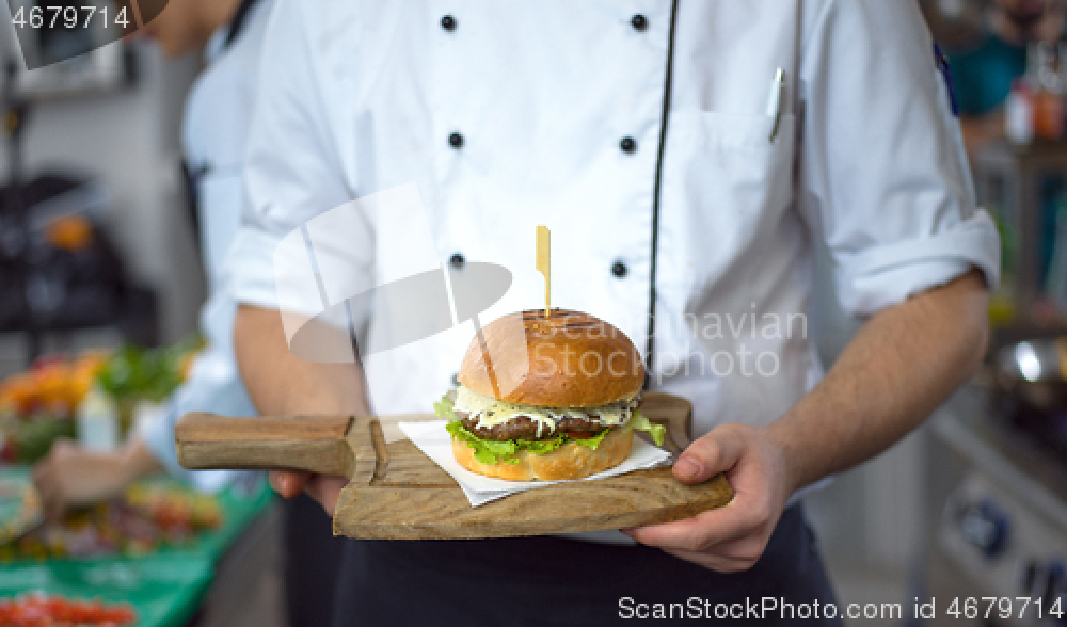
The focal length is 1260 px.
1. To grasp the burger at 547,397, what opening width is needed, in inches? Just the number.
4.7
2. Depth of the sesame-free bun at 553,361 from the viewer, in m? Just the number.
0.720
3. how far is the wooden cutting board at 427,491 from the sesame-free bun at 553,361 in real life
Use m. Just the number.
0.102
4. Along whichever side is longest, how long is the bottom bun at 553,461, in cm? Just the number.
9.7
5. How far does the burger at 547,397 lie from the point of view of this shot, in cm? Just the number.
72.8
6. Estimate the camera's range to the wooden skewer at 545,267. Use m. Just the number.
0.652
